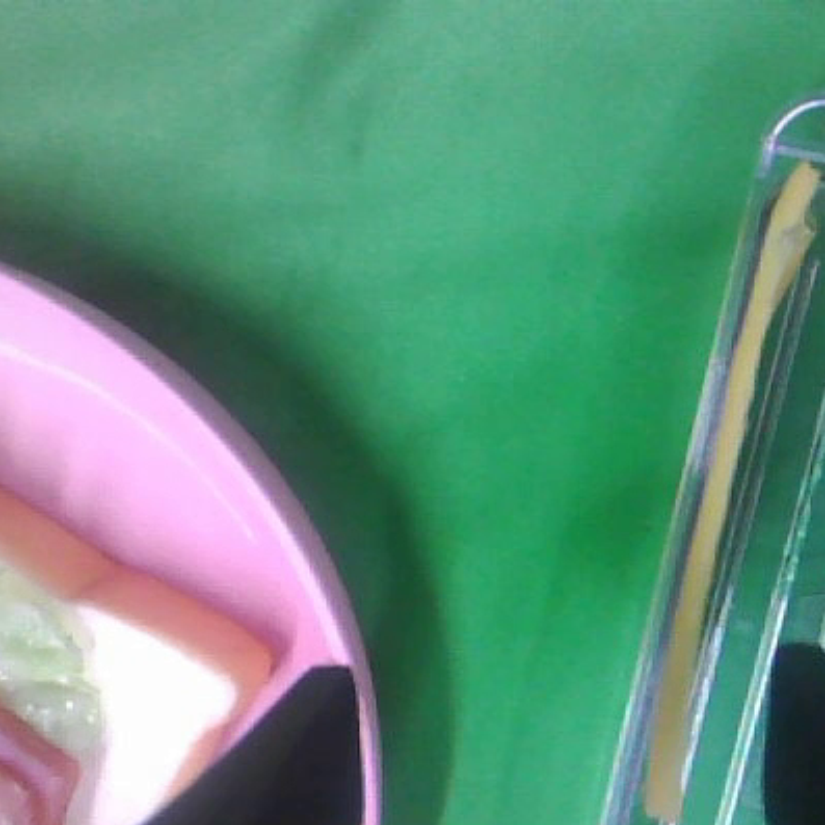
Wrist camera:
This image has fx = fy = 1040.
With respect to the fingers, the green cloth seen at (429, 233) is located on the left.
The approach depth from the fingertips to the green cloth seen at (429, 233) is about 4.4 in.
